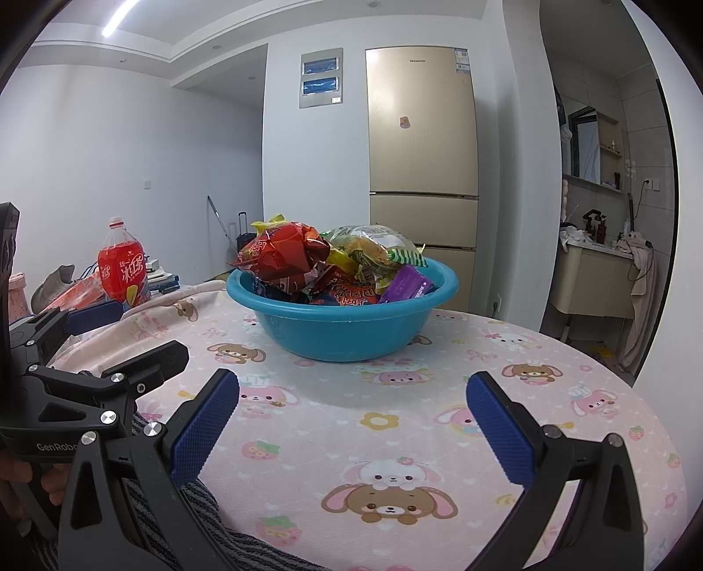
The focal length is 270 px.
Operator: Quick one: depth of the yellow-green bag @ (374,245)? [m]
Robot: Roughly 0.307 m from the viewpoint.
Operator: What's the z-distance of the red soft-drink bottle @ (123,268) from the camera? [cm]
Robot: 34.1 cm from the camera.
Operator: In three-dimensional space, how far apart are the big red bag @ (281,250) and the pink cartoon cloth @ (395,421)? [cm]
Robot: I'd say 21.9 cm.
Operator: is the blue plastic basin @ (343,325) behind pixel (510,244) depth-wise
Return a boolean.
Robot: false
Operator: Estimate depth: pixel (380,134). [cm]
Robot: Looks like 111.7 cm.
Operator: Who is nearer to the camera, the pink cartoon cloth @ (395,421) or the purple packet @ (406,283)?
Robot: That would be the pink cartoon cloth.
